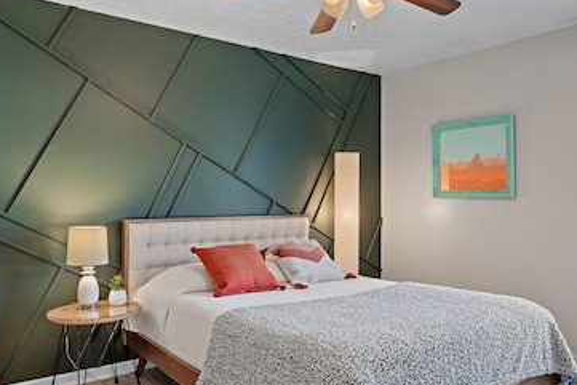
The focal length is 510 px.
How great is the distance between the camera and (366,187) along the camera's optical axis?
18.0ft

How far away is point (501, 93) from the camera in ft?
14.6

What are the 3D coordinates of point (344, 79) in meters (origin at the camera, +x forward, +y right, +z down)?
(5.30, 0.58, -1.17)

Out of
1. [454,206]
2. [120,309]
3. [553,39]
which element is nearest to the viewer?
[120,309]

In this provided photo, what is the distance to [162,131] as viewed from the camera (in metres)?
4.07

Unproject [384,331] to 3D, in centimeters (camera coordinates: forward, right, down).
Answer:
(238, 45, 65)

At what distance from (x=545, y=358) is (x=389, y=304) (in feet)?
2.97

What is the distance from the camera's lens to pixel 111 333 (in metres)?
3.80

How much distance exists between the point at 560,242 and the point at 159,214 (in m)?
3.22

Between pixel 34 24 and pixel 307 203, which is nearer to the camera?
pixel 34 24

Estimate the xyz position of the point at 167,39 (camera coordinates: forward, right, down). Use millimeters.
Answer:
(4110, -970, -1226)

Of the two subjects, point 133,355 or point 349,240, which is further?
point 349,240

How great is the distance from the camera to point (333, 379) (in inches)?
79.9

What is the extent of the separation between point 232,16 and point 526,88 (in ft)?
8.19

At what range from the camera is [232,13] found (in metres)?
3.80

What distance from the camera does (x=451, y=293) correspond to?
10.7 ft

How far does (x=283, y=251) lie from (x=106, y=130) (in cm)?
164

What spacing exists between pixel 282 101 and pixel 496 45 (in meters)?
1.96

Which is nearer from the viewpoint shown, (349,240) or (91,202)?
(91,202)

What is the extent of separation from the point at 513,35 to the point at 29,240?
13.3 ft

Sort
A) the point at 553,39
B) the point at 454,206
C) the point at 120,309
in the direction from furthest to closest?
the point at 454,206
the point at 553,39
the point at 120,309

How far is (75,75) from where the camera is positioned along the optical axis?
3.67 meters

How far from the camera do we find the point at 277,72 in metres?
4.77
